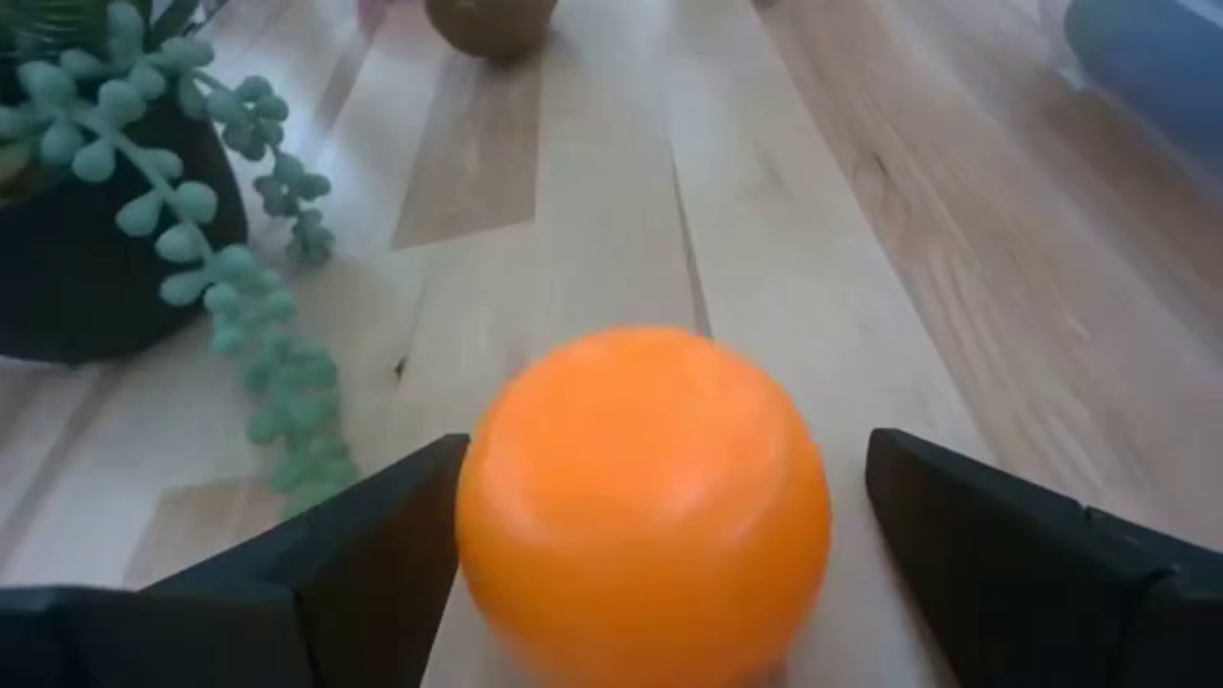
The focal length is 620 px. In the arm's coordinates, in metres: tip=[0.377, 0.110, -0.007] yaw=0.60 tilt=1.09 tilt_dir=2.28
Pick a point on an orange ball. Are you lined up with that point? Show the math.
Orange ball: at (646, 518)
Spot straight below the gripper: (674, 453)
Error right in the picture ≈ -0.002 m
Error up in the picture ≈ -0.024 m
Picture right, in the arm's axes = (cos(yaw), sin(yaw)) = (cos(0.60), sin(0.60)) = (0.825, 0.565)
Picture up, in the arm's axes = (-sin(yaw), cos(yaw)) = (-0.565, 0.825)
Move = error right × picture right + error up × picture up = -0.002 × (0.825, 0.565) + (-0.024) × (-0.565, 0.825) = (0.012, -0.021) m
New position = tip + move = (0.377, 0.110) + (0.012, -0.021) = (0.389, 0.089) m
Length of the move = √(0.012² + (-0.021)²) = 0.024 m
Lined up (within 0.02 m)? 0.024 ≥ 0.02, so no
